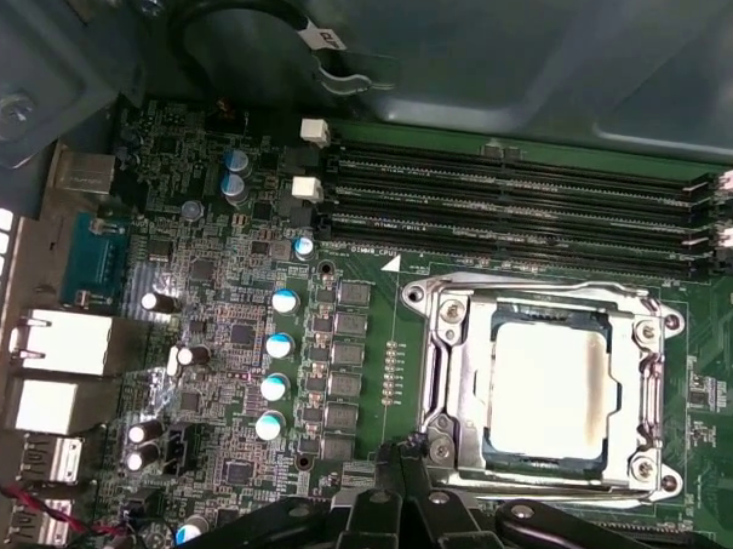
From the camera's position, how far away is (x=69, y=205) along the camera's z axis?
15.3cm

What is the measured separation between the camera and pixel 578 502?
161 millimetres

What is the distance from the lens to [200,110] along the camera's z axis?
0.587 ft

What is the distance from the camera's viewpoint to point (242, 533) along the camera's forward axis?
0.299 feet

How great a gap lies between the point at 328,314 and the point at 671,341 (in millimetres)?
126

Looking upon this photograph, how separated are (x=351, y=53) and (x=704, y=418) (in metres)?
0.18

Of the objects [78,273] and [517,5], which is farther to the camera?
[78,273]

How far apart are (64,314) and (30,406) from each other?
0.090 feet

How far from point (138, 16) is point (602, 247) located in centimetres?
16.7

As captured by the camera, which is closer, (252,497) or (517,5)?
(517,5)

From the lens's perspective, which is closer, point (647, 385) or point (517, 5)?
point (517, 5)

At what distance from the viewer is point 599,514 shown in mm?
163

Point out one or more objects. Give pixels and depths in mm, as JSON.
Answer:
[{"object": "silver-framed socket", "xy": [448, 346], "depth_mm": 166}, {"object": "cpu", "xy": [550, 387], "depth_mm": 162}]

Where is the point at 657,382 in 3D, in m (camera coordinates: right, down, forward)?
(0.102, 0.038, 0.166)

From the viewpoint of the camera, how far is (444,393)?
0.534ft

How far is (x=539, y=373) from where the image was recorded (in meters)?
0.16

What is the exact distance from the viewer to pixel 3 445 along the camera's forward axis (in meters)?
0.14

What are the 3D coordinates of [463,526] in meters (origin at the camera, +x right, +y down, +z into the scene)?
(0.019, 0.050, 0.095)
